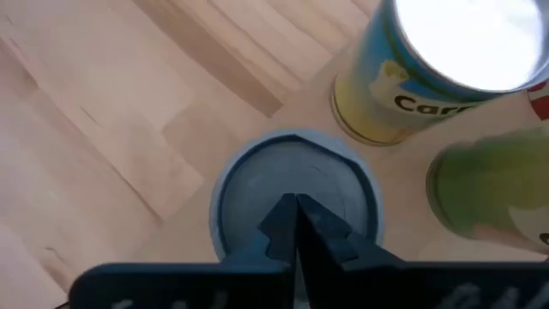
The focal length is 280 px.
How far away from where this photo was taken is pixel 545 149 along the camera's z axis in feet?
0.359

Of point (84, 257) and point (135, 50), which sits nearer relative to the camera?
point (84, 257)

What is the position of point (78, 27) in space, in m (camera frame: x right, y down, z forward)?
(-0.177, -0.117, 0.251)

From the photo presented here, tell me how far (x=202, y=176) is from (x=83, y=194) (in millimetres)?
100

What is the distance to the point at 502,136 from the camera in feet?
0.462

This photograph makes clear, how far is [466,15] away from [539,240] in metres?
0.099

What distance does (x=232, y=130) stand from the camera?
23.8 cm

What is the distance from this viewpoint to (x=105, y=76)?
244mm

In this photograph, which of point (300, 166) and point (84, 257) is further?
point (84, 257)

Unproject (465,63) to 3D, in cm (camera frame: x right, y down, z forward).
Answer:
(6.6, -3.2, 9.5)

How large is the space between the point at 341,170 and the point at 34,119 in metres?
0.269

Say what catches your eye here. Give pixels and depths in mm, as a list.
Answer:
- green can (489,189): 133 mm
- yellow can (429,77): 99 mm

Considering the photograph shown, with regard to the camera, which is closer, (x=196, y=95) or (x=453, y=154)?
(x=453, y=154)

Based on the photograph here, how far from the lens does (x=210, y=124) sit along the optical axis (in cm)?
23.9

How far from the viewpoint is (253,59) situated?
24.7 cm

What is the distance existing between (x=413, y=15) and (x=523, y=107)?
0.531ft

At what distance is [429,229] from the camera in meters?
0.182

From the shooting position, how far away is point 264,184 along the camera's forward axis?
11.0 cm
